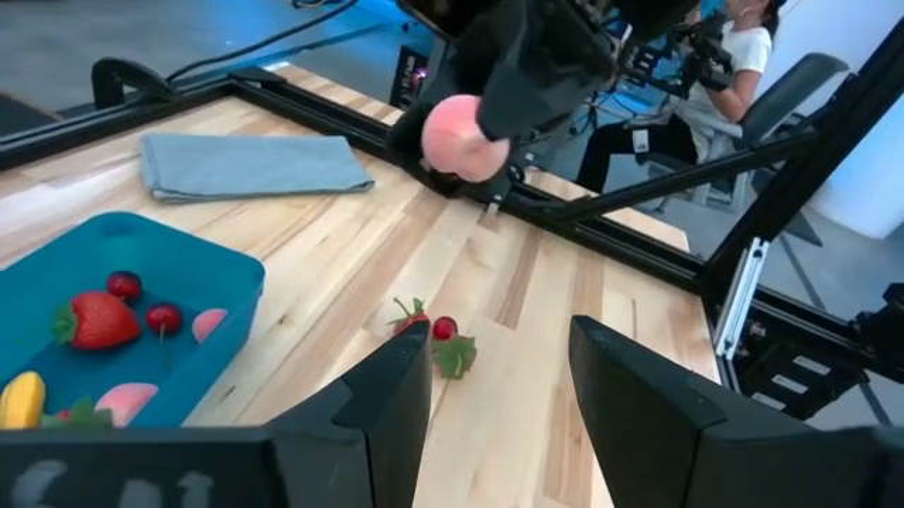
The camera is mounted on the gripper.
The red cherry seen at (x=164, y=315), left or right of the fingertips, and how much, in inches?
8.8 in left
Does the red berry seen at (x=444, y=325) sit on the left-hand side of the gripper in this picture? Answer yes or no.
Yes
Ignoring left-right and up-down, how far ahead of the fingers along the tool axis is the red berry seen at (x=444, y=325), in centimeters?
About 26.6 cm
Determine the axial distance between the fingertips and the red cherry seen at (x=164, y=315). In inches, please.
About 7.8 in
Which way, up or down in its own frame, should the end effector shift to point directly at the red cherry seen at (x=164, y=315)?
Down
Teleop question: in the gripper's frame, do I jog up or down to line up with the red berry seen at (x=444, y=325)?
Down
